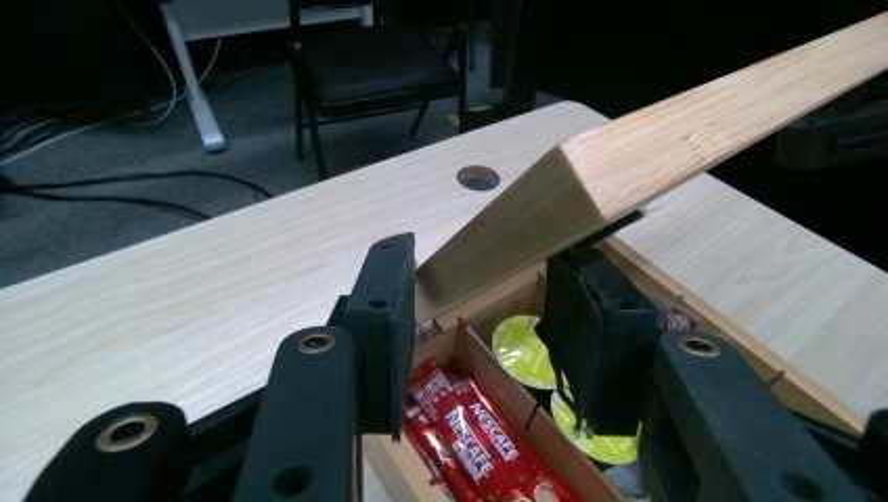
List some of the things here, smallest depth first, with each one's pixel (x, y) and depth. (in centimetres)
1. red Nescafe coffee packet: [491, 454]; 24.0 cm
2. red Nescafe coffee packet: [445, 467]; 24.5 cm
3. wooden box: [463, 333]; 28.3 cm

